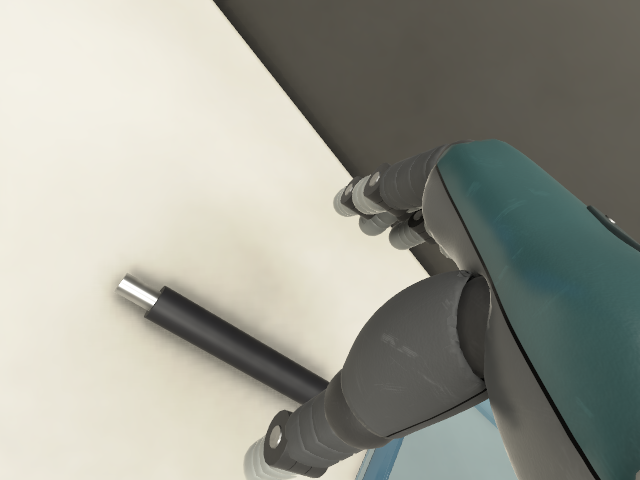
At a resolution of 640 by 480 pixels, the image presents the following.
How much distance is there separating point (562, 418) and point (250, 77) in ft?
1.085

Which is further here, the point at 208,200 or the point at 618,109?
the point at 618,109

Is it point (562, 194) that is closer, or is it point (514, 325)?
point (514, 325)

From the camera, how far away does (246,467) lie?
0.158 metres

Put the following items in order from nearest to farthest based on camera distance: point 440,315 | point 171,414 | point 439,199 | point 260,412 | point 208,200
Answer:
point 440,315 < point 439,199 < point 171,414 < point 260,412 < point 208,200

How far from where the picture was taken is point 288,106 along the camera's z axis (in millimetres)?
363

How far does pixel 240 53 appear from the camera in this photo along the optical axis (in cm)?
35.3

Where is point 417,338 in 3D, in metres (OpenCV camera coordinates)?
(0.021, 0.021, 0.098)

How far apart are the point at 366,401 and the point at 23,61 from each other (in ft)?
0.891

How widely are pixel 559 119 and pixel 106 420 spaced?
1.902 feet

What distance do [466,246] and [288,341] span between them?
0.689ft

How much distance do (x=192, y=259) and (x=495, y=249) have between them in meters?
0.216

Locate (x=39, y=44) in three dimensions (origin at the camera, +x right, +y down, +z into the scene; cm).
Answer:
(-16.2, -11.3, 27.1)

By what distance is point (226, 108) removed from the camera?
0.330m

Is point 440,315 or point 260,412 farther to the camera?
point 260,412

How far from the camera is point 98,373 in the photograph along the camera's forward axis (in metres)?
0.235

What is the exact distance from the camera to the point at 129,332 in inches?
9.79

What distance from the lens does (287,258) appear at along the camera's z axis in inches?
12.54

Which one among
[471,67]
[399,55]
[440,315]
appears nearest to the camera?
[440,315]

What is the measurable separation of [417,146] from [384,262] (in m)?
0.394

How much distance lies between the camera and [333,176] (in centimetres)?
36.6

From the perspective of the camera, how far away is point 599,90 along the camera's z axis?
53.4 cm

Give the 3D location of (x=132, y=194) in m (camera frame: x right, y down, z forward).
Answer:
(-0.110, -0.027, 0.273)
